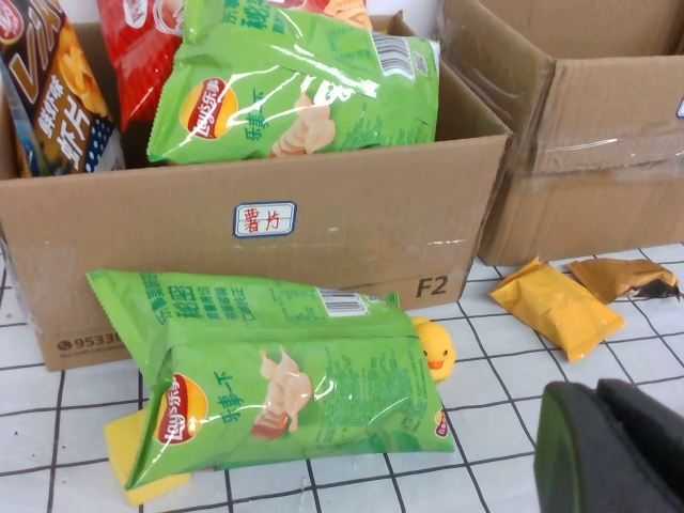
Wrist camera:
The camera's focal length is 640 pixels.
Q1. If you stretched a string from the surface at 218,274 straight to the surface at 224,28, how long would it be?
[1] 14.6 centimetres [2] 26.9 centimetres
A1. [1]

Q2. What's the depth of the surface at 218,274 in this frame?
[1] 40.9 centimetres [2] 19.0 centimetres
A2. [1]

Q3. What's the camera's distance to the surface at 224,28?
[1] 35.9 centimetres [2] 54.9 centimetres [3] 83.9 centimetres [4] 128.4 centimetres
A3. [1]

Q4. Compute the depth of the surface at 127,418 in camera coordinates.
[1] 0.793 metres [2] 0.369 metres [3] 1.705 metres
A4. [2]

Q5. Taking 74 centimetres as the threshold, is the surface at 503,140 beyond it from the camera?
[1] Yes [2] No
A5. [2]

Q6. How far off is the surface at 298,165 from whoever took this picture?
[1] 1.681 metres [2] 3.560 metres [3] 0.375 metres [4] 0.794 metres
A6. [3]

